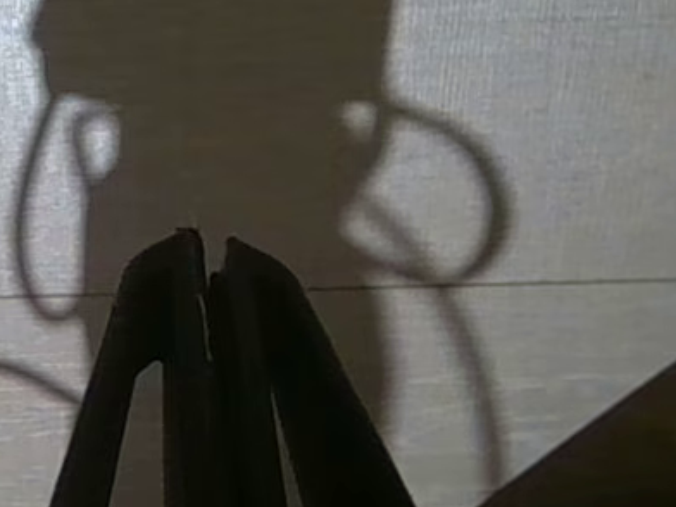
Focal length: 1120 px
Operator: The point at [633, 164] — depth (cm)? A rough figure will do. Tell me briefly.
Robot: The camera sees the point at [633, 164] at a depth of 48 centimetres.
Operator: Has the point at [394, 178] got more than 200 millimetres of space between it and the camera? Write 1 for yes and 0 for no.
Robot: 1
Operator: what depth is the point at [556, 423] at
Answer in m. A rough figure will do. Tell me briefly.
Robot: In this image, the depth of the point at [556, 423] is roughly 0.51 metres.
